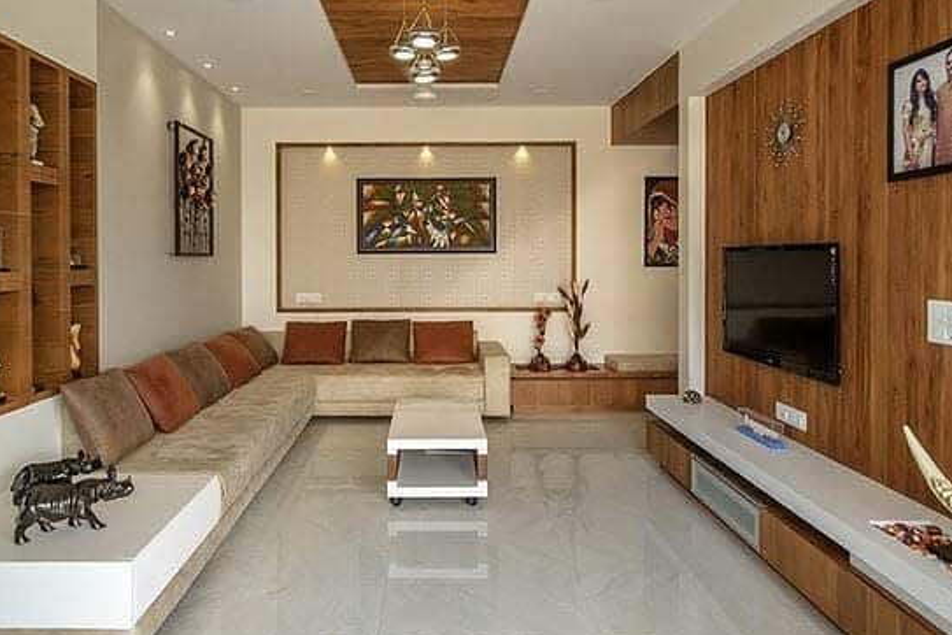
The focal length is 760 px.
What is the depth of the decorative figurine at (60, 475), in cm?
302.3
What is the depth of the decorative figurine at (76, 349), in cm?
424.6
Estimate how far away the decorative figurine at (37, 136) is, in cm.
380.6
